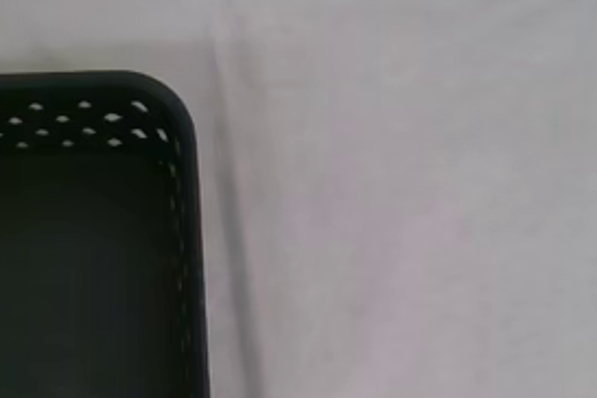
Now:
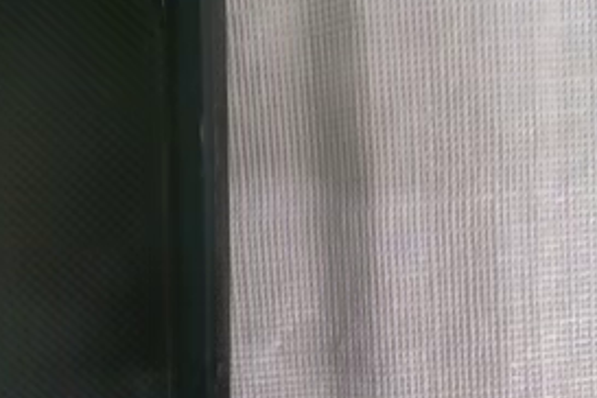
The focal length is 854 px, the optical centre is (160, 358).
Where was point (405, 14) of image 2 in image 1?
[253, 188]
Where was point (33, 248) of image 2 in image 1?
[123, 267]
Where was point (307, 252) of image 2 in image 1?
[224, 267]
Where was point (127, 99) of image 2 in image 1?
[157, 215]
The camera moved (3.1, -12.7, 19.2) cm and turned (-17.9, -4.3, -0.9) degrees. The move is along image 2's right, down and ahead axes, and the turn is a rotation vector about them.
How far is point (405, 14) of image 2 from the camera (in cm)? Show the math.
Same point in image 1: (253, 188)
Lens distortion: small
With the camera's turn undone = (253, 188) rotated by (17.9, 4.3, 0.9) degrees = (340, -120)
Disparity in y = -120 - 14 = -134 px
Pixels from centre = -120 - 358 = -478 px
Depth = (focal length × move down - pixels from centre × move ahead) / disparity = (854 × (-12.7) - (-478) × 19.2) / (-134) = (-10845.8 - (-9177.6)) / (-134) = -1668.2 / (-134) = 12.4 cm
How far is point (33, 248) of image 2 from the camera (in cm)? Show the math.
Same point in image 1: (123, 267)
Lens distortion: small
With the camera's turn undone = (123, 267) rotated by (17.9, 4.3, 0.9) degrees = (191, -22)
Disparity in y = -22 - 248 = -270 px
Pixels from centre = -22 - 358 = -380 px
Depth = (focal length × move down - pixels from centre × move ahead) / disparity = (854 × (-12.7) - (-380) × 19.2) / (-270) = (-10845.8 - (-7296)) / (-270) = -3549.8 / (-270) = 13.1 cm
